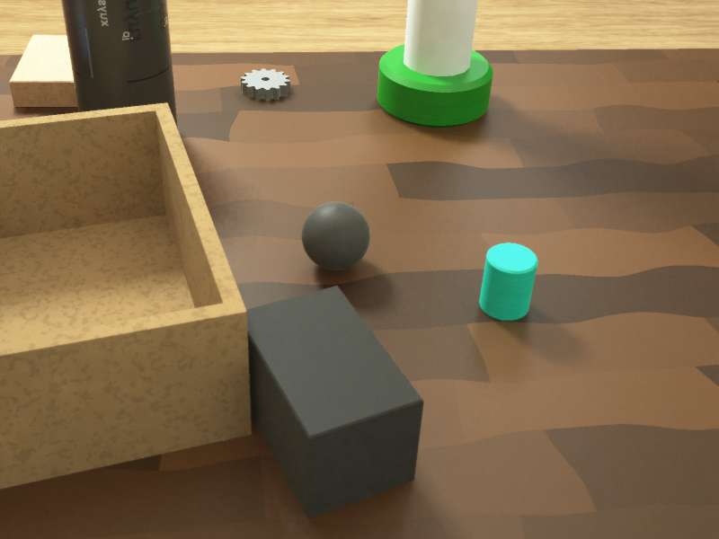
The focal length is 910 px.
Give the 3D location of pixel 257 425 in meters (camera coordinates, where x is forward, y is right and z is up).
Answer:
(0.433, -0.048, -0.074)

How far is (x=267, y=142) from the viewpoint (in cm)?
65.4

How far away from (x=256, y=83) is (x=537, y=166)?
228 millimetres

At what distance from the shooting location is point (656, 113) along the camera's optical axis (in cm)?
71.9

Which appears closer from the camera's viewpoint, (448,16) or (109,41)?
(109,41)

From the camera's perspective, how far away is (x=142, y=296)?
50.4 cm

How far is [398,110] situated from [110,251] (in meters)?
0.25

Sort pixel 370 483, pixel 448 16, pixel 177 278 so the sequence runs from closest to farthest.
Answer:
pixel 370 483 → pixel 177 278 → pixel 448 16

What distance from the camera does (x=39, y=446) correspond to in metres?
0.39

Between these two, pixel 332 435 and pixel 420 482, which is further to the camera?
pixel 420 482

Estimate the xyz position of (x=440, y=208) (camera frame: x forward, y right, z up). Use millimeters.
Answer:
(594, 53, 40)

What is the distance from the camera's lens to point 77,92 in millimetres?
610

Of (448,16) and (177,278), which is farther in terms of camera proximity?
(448,16)

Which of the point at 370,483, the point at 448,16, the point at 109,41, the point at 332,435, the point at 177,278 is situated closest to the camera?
the point at 332,435

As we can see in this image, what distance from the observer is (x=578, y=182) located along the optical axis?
62.8 cm

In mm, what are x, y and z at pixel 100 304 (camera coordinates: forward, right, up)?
(496, -141, -19)

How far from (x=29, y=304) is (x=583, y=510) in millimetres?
306

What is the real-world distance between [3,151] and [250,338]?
0.678 ft

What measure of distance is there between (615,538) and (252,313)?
18.8 centimetres

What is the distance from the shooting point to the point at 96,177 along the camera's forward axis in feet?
1.77

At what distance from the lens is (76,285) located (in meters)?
0.51

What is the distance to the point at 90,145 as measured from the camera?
1.722 feet

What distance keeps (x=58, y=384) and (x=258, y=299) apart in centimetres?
15.5
